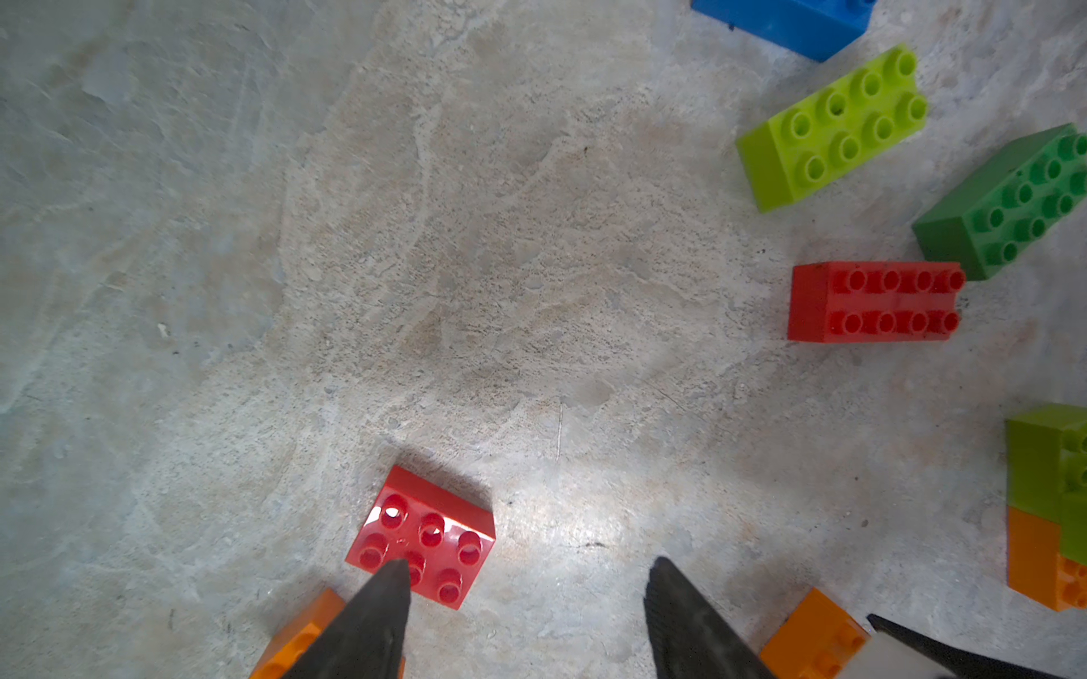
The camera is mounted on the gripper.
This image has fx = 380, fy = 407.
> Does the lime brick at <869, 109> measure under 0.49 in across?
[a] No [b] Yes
[a]
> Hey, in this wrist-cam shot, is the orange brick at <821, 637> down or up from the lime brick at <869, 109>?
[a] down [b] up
[a]
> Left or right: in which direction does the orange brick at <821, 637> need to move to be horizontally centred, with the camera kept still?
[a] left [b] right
[a]
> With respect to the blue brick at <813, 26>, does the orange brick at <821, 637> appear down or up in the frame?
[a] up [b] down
[b]
